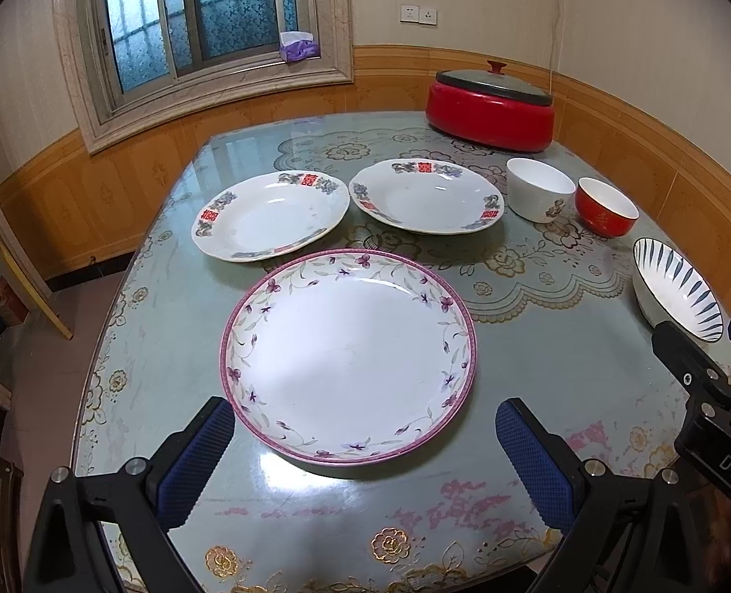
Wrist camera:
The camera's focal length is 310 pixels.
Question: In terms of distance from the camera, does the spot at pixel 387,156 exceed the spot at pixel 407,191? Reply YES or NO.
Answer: YES

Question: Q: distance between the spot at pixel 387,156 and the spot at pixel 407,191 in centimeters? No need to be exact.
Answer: 16 cm

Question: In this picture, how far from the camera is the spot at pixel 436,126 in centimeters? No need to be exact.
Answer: 65 cm

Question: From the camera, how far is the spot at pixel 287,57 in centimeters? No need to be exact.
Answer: 103 cm

